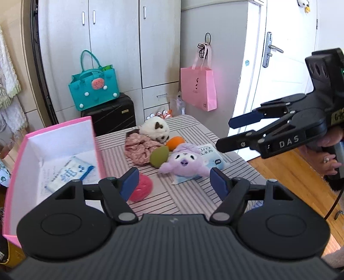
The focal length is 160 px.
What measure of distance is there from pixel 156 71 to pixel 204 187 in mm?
1081

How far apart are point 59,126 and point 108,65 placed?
793 mm

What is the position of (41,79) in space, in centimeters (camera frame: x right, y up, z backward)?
(-90.8, 37.2, -78.6)

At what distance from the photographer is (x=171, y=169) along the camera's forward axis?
33.7 centimetres

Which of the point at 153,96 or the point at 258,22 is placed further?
the point at 153,96

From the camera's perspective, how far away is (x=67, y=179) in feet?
1.03

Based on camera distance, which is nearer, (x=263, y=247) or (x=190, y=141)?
(x=263, y=247)

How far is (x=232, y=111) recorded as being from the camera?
0.90 m

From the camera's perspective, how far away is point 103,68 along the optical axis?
0.95 m

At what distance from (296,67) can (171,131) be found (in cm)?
114.2

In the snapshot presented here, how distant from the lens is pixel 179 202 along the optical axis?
31.2 cm

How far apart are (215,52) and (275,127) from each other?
911mm

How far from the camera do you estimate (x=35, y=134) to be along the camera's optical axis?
305 millimetres

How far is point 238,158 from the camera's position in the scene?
0.42 meters

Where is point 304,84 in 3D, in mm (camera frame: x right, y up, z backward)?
(1208, 441, -1051)

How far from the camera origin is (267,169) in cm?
125.0

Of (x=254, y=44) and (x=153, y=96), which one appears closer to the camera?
(x=254, y=44)
